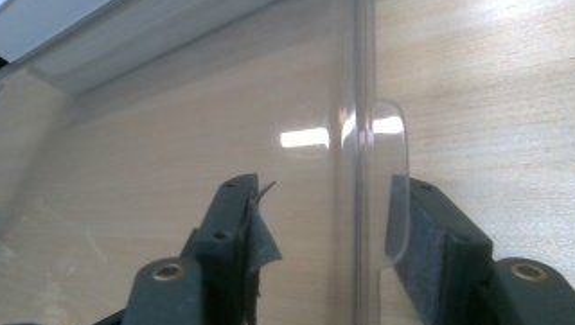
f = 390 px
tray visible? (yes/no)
yes

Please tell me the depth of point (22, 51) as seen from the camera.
~27.6 cm

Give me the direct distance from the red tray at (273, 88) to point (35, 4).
not in the image

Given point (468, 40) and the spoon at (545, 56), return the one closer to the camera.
no spoon in this image

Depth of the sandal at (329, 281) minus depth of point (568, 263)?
no sandal visible

